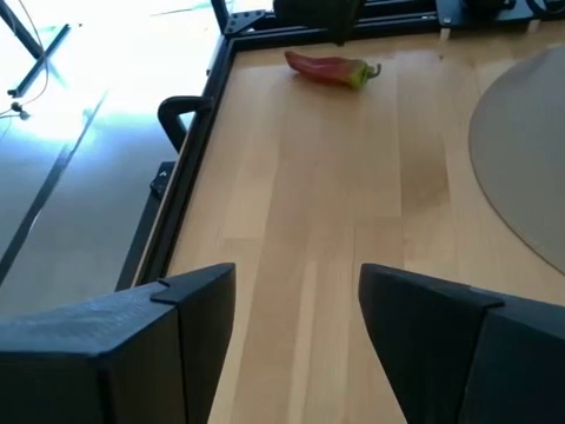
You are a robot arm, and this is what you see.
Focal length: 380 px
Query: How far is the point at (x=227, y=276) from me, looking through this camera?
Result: 9.1 centimetres
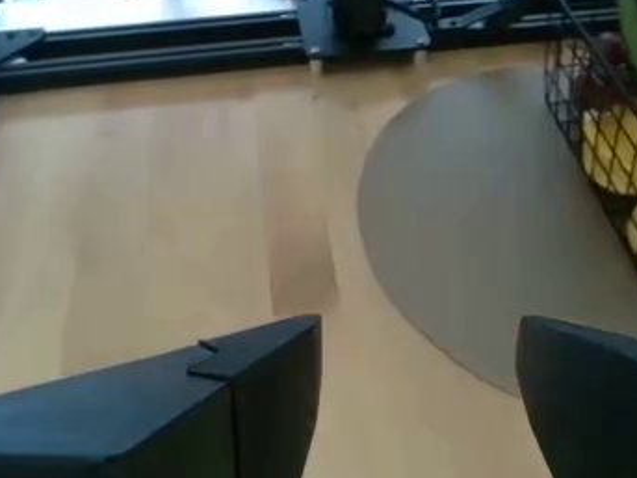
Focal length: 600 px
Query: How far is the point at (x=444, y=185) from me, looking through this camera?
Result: 51.4 centimetres
